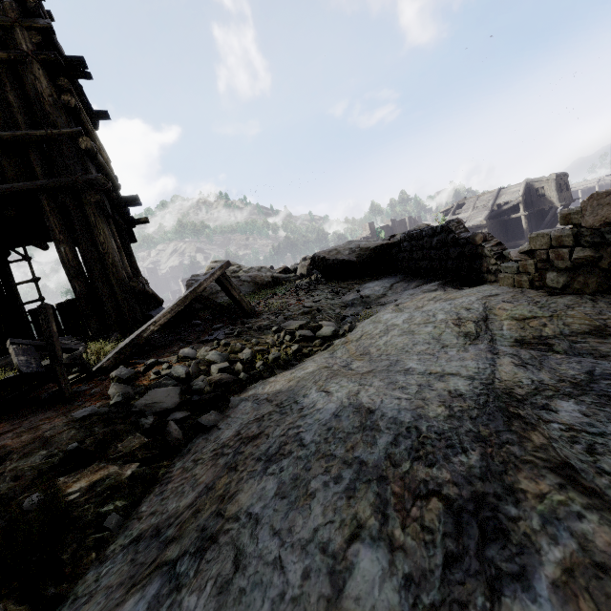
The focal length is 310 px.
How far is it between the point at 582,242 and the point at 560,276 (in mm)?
356

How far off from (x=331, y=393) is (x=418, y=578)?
1.08 metres

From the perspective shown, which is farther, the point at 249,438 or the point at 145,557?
the point at 249,438

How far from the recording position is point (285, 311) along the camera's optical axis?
180 inches

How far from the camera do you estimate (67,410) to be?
7.06 feet

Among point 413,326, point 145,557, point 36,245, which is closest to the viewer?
point 145,557

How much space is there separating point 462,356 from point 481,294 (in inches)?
47.1

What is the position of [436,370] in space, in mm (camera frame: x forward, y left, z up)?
(1705, -733, -365)

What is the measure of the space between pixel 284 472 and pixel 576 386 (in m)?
1.21

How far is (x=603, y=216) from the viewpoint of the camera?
193 centimetres

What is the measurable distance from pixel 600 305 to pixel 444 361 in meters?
1.11

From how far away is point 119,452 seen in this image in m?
1.64

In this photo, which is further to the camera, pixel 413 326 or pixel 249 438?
pixel 413 326

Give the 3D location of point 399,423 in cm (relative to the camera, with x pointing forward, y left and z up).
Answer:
(123, -38, -47)

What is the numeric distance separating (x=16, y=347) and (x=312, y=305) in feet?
11.0

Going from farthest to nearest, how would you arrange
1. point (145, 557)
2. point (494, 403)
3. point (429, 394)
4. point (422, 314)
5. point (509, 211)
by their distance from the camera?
point (509, 211) > point (422, 314) > point (429, 394) > point (494, 403) > point (145, 557)

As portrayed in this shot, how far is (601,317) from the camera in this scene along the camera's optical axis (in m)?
1.79

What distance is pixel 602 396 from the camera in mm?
1107

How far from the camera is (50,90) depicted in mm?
5434

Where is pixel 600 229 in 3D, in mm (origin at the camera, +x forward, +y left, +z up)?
(2023, -1957, 503)

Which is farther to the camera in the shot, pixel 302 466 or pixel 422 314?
pixel 422 314

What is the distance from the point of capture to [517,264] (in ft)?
9.53

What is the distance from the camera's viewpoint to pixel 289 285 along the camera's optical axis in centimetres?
832
